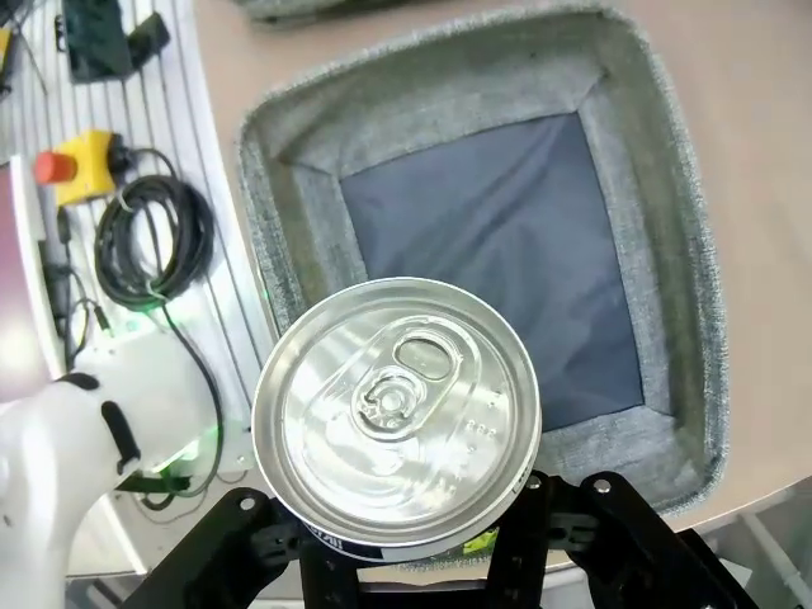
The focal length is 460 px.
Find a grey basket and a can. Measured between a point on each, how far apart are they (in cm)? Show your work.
Grey basket: at (454, 81), depth ≈ 25.6 cm
Can: at (396, 421), depth ≈ 9.0 cm
Gap in the image plane ≈ 16.6 cm
Depth gap = 25.6 − 9.0 = 16.6 cm
Straight-line distance = √(gap in the image plane² + depth gap²) = √(16.6² + 16.6²) = 23.5 cm
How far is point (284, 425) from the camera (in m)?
0.094
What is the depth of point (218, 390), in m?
0.483
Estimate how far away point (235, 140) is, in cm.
21.7
